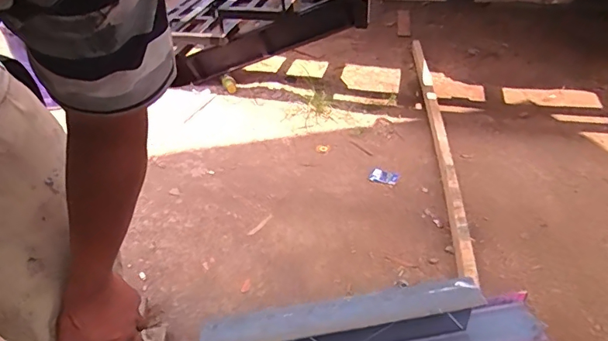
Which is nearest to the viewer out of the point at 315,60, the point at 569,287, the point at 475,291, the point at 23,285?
the point at 23,285

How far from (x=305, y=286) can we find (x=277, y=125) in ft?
3.112

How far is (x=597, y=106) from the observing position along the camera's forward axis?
2062mm

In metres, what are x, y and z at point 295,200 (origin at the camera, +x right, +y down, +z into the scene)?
(-0.028, 0.104, 1.575)

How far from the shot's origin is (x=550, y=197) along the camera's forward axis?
1.558 m

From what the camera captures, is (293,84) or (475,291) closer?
(475,291)

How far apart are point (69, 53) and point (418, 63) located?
2.265m

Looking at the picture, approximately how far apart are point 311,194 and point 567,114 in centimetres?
129.3

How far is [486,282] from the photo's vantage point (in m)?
1.292

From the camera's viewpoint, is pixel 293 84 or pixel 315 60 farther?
pixel 315 60

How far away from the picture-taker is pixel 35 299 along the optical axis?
0.527 meters

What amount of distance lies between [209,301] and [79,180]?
0.846 m

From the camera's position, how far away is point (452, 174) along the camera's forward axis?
159.5 cm

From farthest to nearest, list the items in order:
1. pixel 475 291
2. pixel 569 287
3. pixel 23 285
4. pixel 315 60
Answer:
pixel 315 60
pixel 569 287
pixel 475 291
pixel 23 285

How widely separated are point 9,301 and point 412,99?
190.5 cm

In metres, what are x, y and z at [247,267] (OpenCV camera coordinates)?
(-0.166, 0.287, 1.336)

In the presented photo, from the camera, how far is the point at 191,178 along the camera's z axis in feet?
5.497

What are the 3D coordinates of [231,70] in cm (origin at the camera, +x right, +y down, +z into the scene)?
(-36.2, -49.7, 226.5)

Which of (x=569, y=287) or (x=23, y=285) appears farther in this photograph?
(x=569, y=287)

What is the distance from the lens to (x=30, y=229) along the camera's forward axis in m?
0.512

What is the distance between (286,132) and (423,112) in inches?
24.49

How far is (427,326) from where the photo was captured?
3.251 feet

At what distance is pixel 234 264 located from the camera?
4.416 feet
